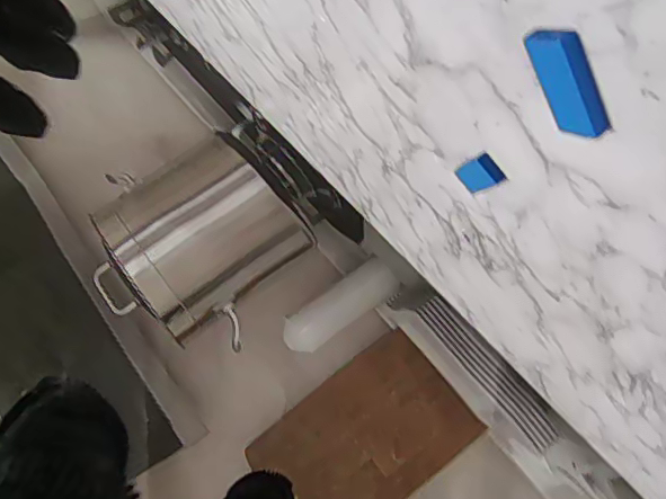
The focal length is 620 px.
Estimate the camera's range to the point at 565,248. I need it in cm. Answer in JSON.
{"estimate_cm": 34.2}
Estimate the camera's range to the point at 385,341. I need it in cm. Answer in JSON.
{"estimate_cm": 75.3}
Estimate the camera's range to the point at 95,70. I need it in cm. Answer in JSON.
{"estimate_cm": 103.4}
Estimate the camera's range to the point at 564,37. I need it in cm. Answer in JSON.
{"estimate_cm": 21.2}
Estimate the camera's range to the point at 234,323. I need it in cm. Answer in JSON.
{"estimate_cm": 79.8}
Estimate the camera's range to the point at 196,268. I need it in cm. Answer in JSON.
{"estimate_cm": 84.3}
